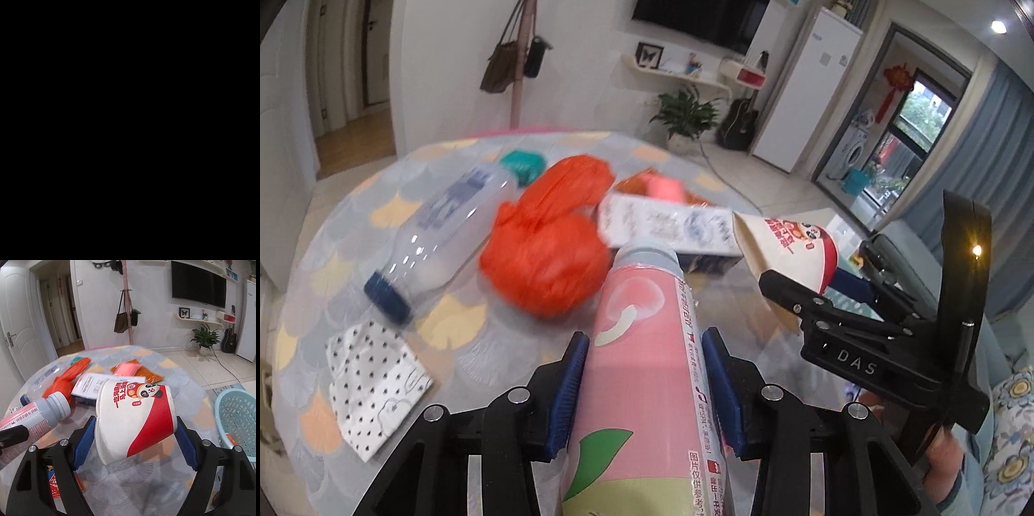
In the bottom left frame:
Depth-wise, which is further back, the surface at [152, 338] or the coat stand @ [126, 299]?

The surface at [152, 338]

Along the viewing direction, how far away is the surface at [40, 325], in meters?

Approx. 1.495m

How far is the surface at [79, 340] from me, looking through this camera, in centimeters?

Approx. 289.4cm

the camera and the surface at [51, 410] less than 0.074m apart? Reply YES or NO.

NO

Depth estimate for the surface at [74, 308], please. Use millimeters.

Approx. 2574mm

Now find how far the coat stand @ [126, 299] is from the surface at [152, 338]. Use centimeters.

Approx. 76.0cm

